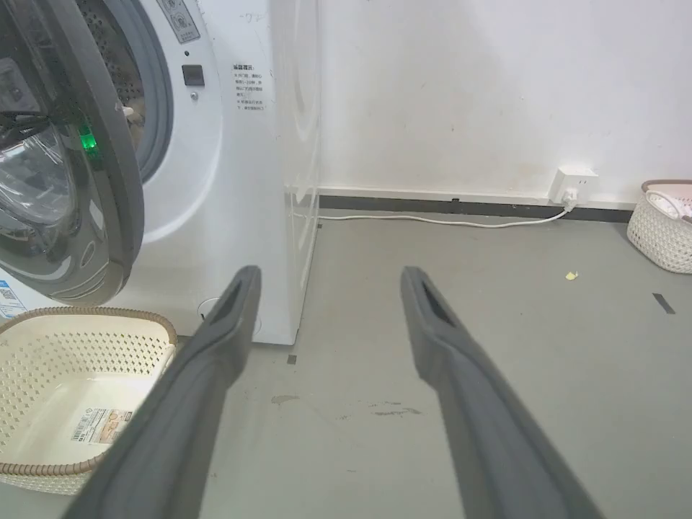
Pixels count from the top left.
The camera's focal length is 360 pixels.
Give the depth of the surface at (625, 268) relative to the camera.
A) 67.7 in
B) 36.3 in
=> B
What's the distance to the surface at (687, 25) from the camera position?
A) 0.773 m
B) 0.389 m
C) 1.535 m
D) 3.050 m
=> A
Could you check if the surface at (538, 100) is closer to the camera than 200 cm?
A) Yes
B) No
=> A
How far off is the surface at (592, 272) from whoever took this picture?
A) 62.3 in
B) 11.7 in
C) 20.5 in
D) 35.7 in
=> D
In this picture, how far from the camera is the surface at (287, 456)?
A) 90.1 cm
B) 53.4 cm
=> B
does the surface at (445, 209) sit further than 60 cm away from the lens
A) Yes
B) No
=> A
